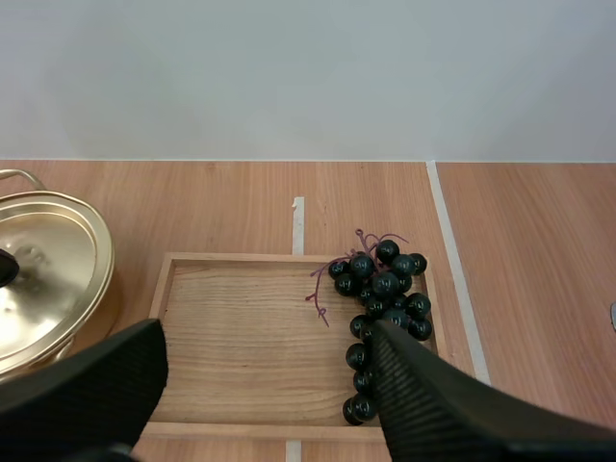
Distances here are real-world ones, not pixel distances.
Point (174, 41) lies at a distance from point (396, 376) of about 35.6 centimetres.
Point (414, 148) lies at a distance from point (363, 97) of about 10.0 centimetres.
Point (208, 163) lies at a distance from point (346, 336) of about 27.5 centimetres.
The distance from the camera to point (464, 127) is 42.4 centimetres.
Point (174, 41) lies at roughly 34.0 centimetres from the camera.
